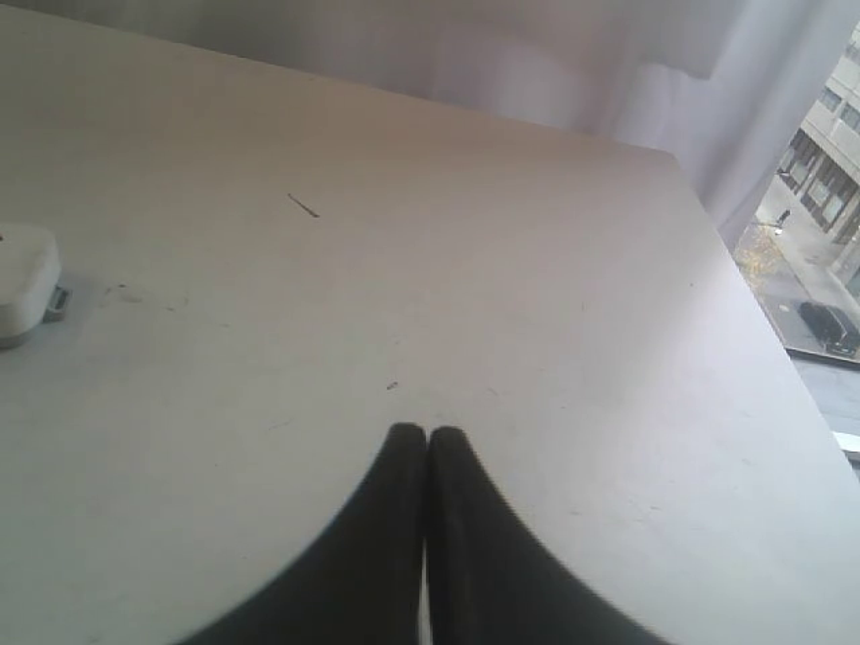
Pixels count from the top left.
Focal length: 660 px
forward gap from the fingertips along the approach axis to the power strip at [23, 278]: 196 millimeters
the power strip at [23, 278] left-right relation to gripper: left
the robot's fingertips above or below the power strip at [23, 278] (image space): below
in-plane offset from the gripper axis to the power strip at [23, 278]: 187 millimeters to the left and 32 millimeters down
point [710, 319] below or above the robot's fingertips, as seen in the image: above
